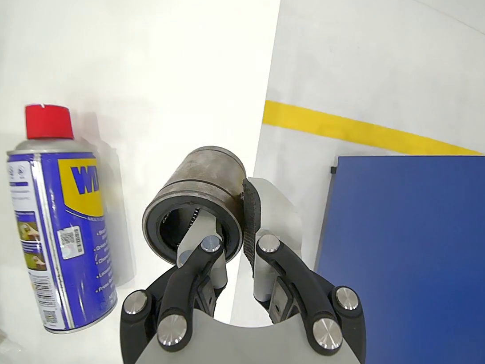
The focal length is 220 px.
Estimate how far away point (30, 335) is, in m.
0.232
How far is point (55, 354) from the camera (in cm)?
24.0
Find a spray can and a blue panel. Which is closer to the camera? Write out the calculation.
Spray can: at (61, 232), depth: about 16.5 cm
Blue panel: at (430, 269), depth: about 45.9 cm
Depths: 16.5 < 45.9
Closer: spray can
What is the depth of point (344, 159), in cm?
88.5
